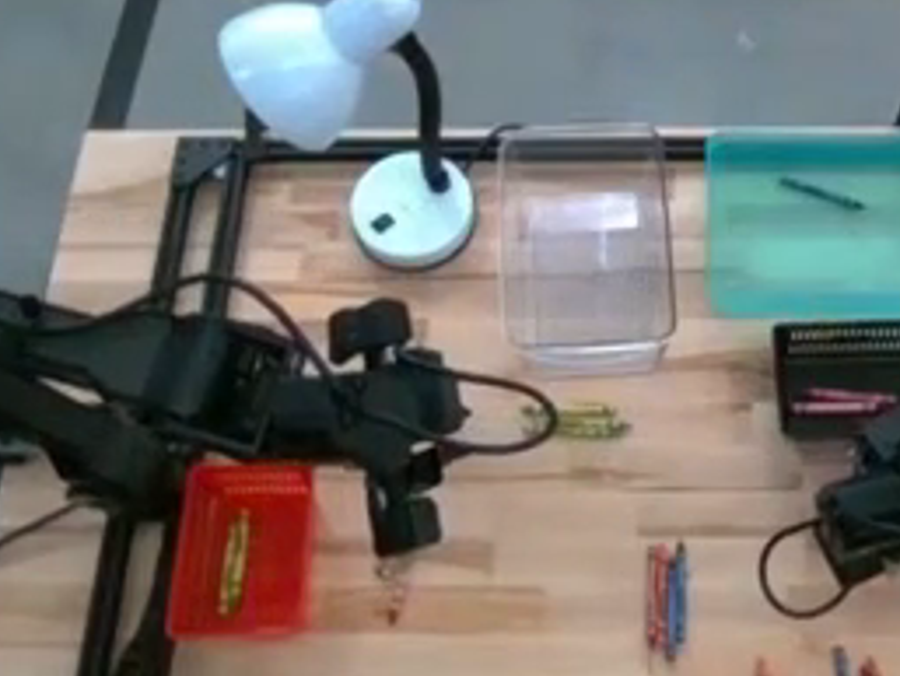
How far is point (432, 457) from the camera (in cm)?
80.6
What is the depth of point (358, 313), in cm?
82.5
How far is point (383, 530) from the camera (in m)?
0.782
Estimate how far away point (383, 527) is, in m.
0.783
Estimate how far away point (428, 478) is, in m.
0.804
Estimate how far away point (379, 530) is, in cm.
78.4
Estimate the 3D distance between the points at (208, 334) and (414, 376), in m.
0.140
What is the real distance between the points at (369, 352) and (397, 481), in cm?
9.7
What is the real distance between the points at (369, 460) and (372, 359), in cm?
16.3
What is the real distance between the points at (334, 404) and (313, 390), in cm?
1.5
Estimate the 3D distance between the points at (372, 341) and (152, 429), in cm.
18.7
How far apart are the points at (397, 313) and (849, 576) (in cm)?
42.6
